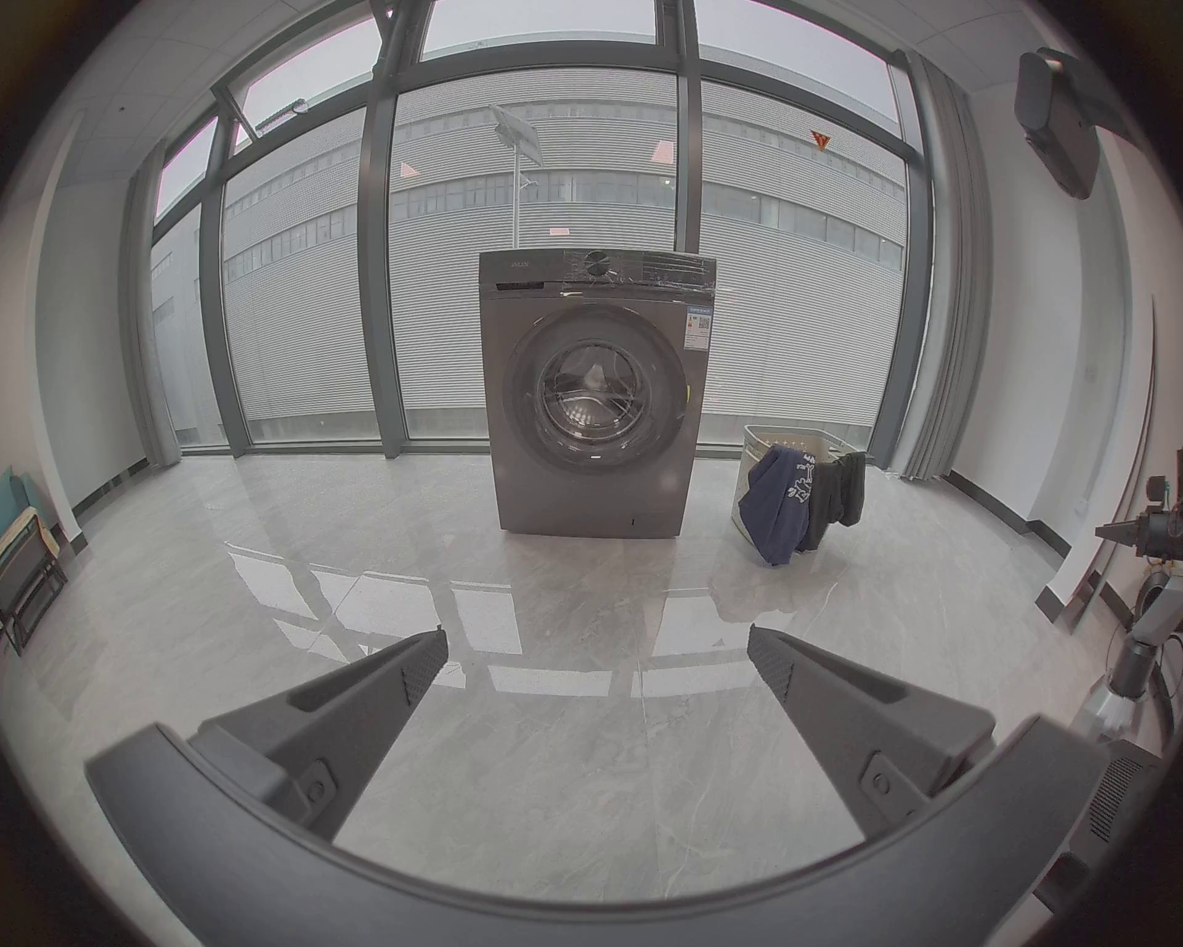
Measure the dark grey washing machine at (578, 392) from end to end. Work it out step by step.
Real span ≈ 58.1 cm
Opposite edges: (485, 392), (702, 394)
Apparent span = √((702 − 485)² + (394 − 392)²) = 217 px
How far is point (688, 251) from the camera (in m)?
1.17
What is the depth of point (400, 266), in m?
1.29
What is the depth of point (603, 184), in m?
1.14
